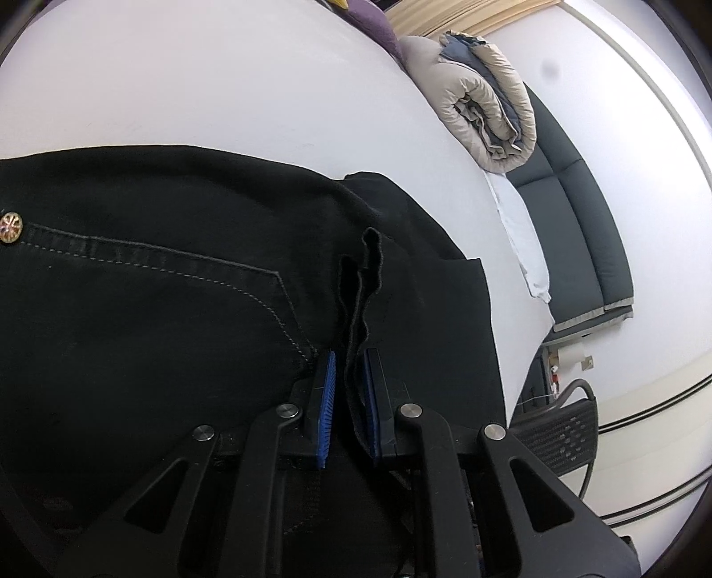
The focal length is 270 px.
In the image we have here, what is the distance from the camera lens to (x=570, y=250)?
1284 mm

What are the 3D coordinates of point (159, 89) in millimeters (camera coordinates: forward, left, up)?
(112, 129, 131)

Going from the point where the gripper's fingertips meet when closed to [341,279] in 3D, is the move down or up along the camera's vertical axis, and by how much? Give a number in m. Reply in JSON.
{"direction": "up", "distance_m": 0.038}

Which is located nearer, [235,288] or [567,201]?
[235,288]

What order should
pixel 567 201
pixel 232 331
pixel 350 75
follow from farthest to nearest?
pixel 567 201
pixel 350 75
pixel 232 331

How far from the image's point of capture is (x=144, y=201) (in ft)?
0.293

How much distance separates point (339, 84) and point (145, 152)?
332mm

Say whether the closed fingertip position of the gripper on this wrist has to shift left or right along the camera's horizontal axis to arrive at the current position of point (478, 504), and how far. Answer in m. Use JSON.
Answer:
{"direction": "right", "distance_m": 0.033}

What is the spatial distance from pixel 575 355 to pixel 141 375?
2.025 meters

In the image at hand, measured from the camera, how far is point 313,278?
13.2cm

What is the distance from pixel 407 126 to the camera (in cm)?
47.9

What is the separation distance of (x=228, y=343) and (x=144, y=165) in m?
0.091

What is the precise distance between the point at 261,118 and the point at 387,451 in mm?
221

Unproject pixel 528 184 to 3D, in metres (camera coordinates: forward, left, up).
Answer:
(1.442, -1.157, 0.665)

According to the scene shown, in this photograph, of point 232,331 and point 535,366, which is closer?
point 232,331

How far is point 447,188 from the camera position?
500 millimetres

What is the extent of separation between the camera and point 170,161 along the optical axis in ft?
0.321

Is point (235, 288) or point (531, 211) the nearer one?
point (235, 288)

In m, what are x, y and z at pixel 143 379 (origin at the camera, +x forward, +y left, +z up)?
(0.075, 0.076, -0.034)

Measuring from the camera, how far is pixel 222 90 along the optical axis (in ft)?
0.503

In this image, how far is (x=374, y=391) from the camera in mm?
86

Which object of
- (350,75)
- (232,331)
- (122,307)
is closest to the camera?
(122,307)

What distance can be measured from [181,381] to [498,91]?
4.448ft

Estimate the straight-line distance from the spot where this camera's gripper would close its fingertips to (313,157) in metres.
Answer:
0.162

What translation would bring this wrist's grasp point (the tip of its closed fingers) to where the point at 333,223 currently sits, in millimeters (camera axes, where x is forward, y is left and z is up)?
(17, 10, 68)

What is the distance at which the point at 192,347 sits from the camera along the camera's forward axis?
0.300 ft

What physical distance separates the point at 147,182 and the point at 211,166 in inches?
1.31
